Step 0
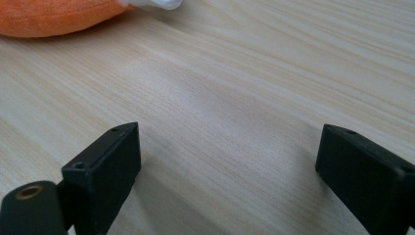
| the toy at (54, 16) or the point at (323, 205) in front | the point at (323, 205) |
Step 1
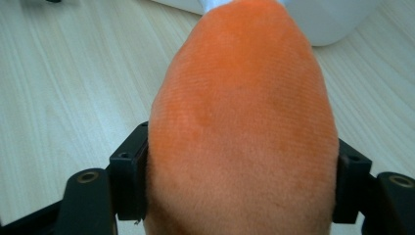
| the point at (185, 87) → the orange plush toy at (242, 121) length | 2.2 cm |
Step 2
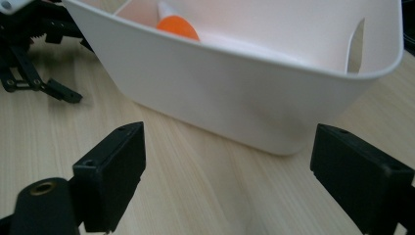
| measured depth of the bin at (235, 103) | 17.8 cm |
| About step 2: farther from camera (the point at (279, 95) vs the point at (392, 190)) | the point at (279, 95) |
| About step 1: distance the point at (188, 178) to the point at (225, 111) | 2.4 cm |
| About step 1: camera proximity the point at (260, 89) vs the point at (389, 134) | the point at (260, 89) |
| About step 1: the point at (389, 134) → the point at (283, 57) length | 18.0 cm |
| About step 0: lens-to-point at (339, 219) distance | 9.0 cm |
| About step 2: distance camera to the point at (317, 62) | 30.0 cm |
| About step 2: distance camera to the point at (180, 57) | 15.3 cm |
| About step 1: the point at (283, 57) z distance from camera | 6.9 cm |
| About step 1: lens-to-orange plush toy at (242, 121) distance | 6.4 cm |
